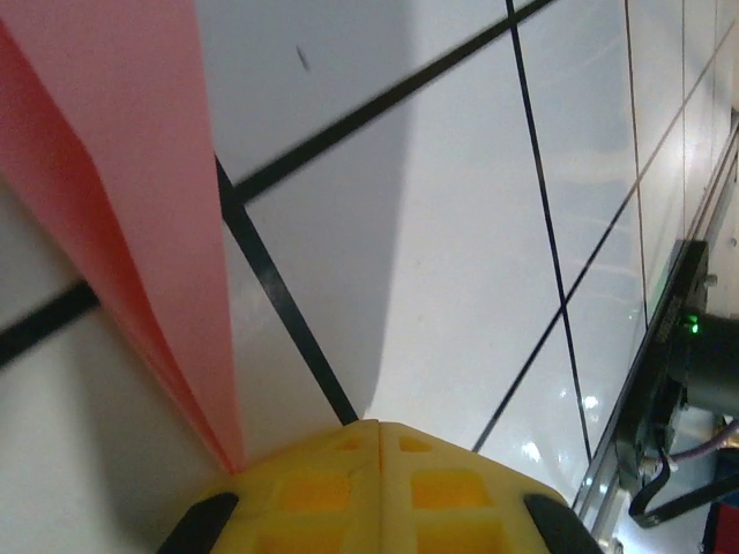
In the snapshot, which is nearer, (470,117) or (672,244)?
(470,117)

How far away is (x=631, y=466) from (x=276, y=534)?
266 mm

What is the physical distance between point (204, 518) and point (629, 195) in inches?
9.05

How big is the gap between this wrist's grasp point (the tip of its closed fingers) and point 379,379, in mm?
14

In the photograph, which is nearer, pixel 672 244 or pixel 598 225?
pixel 598 225

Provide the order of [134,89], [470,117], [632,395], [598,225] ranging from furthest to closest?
[632,395] → [598,225] → [470,117] → [134,89]

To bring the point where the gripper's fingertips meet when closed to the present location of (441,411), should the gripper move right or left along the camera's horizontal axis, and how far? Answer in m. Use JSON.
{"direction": "right", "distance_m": 0.018}

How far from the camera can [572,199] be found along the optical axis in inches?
6.58

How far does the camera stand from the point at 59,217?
53 millimetres

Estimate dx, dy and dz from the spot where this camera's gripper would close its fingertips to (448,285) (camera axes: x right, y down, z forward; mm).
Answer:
(19, -33, 22)

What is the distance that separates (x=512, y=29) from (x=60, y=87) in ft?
0.37

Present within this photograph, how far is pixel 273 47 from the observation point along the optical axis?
0.07 meters

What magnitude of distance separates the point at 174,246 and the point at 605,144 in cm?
18.3

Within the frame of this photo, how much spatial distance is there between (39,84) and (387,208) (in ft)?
0.20

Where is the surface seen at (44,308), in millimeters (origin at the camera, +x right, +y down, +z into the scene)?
(-39, 3, 54)

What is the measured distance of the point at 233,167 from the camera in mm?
70

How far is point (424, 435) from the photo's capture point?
0.08m

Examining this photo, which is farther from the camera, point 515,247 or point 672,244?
point 672,244

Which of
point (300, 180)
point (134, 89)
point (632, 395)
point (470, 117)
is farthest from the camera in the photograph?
point (632, 395)

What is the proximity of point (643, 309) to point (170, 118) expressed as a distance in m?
0.28

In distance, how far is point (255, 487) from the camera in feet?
0.22

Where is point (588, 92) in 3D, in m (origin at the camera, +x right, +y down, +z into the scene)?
(0.082, -0.069, 0.168)

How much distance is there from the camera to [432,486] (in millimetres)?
72

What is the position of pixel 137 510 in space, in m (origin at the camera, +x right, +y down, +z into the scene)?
(-0.033, 0.033, 0.065)

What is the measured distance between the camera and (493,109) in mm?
121

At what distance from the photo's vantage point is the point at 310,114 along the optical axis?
0.08 meters

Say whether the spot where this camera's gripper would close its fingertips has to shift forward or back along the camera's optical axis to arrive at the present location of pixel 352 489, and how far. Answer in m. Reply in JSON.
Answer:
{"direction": "back", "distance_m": 0.027}
